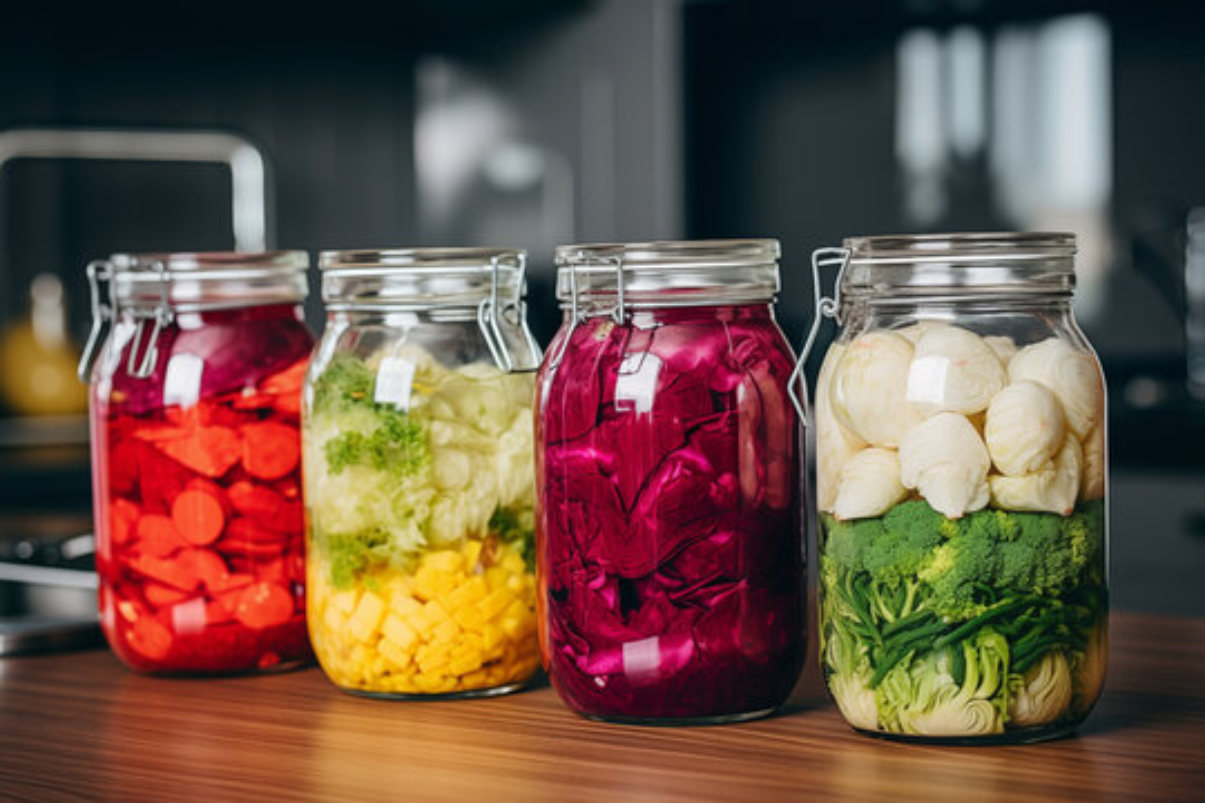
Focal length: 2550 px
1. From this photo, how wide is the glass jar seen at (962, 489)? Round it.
I'd estimate 11 cm.
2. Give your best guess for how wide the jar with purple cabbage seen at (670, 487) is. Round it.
I'd say 11 cm.
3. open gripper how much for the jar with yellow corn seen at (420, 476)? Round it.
Close to 10 cm.
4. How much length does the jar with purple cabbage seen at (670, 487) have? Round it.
19 cm, roughly.
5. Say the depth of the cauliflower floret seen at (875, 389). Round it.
About 100 cm.
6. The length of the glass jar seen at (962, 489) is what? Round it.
20 cm.
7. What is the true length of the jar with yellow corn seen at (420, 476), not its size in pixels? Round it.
Probably 19 cm.
